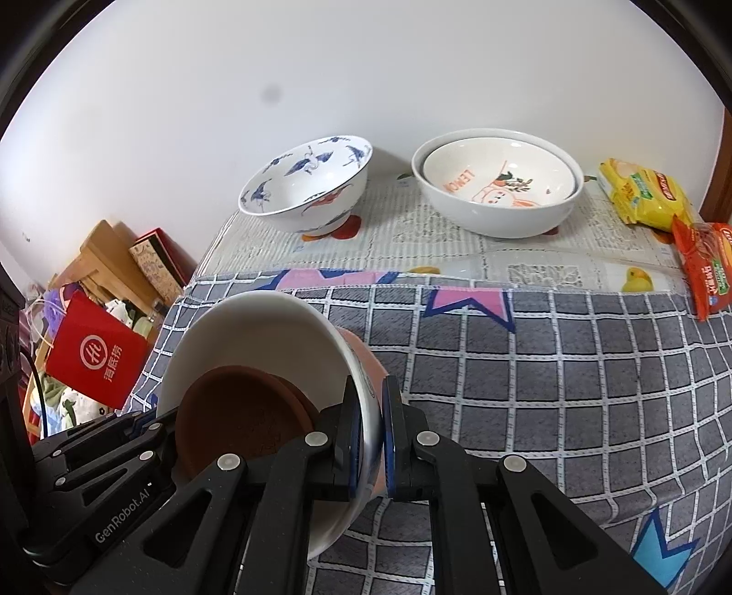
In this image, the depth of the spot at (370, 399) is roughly 0.090 m.
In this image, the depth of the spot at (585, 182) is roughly 0.300 m.
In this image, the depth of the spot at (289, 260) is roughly 0.344 m.
